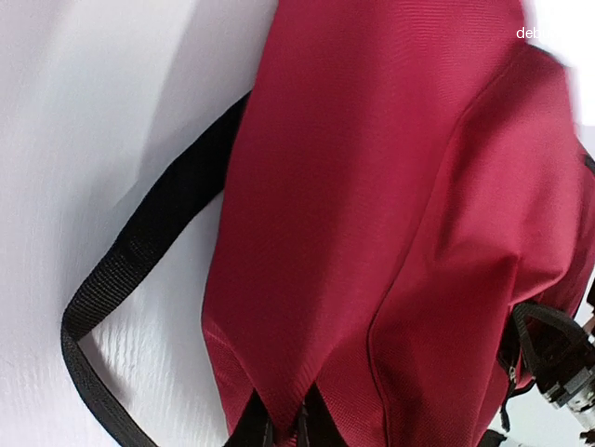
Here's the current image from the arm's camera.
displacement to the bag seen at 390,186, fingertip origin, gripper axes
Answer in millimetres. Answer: 41 mm right, 44 mm up, 57 mm forward.
